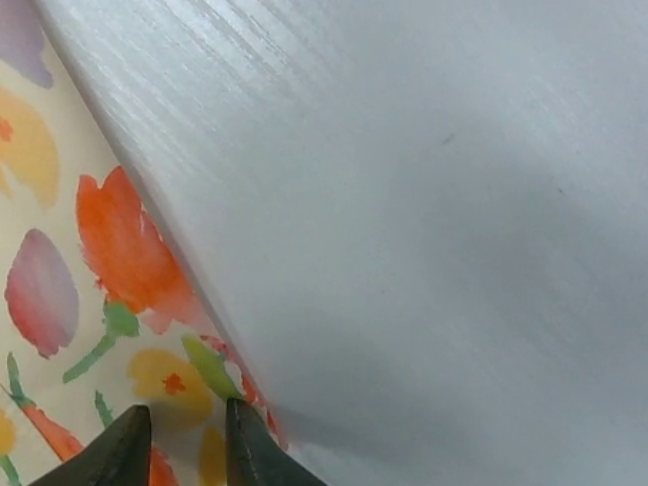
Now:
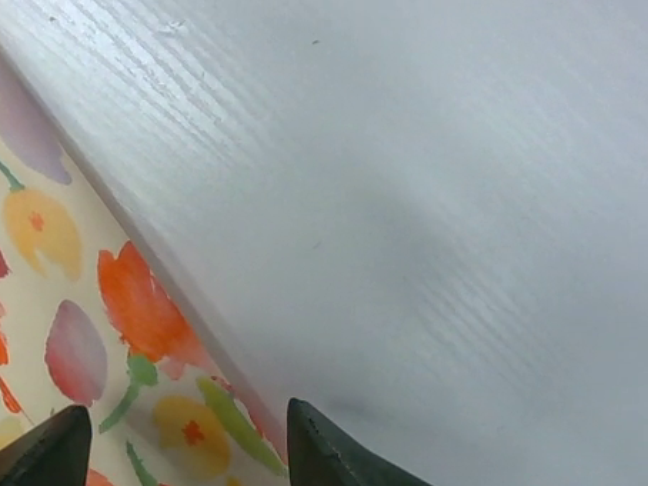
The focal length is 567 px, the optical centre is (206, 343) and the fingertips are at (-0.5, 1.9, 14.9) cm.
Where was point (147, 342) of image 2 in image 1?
[129, 289]
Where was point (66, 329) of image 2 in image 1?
[32, 263]
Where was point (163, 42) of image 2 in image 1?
out of view
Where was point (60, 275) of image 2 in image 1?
[30, 198]
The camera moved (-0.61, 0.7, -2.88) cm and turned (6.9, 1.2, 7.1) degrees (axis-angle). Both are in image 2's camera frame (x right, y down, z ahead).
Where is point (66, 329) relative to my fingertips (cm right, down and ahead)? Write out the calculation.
Same point in image 1: (32, 263)
Lens distortion: small
Corrected for the turn = (32, 263) rotated by (-6.9, -1.2, -7.1) degrees = (16, 354)
Parallax in x = 16 - 66 = -50 px
Pixels from centre = 16 - 206 = -190 px
Depth = (focal length * move right - pixels from centre * move ahead) / parallax = (567 * (-0.61) - (-190) * (-2.88)) / (-50) = (-345.87 - 547.2) / (-50) = -893.07 / (-50) = 17.9 cm
Right of the camera = (x - centre x) * depth / focal length = (66 - 206) * 17.9 / 567 = -4.4 cm
Down from the camera = (y - centre y) * depth / focal length = (329 - 343) * 17.9 / 567 = -0.4 cm
Offset = (right, down, depth) - fingertips = (-4.4, -0.4, 17.9) - (-0.5, 1.9, 14.9) = (-3.9, -2.3, 3.0) cm
Would the fingertips close on that exact spot? no
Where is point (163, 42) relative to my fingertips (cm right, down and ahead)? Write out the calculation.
Same point in image 1: out of view, so can't triangulate
Estimated depth: about 14.6 cm
Right of the camera = (x - centre x) * depth / focal length = (163 - 206) * 14.6 / 567 = -1.1 cm
Down from the camera = (y - centre y) * depth / focal length = (42 - 343) * 14.6 / 567 = -7.8 cm
Offset = (right, down, depth) - fingertips = (-1.1, -7.8, 14.6) - (-0.5, 1.9, 14.9) = (-0.6, -9.7, -0.3) cm
Would the fingertips close on that exact spot? no
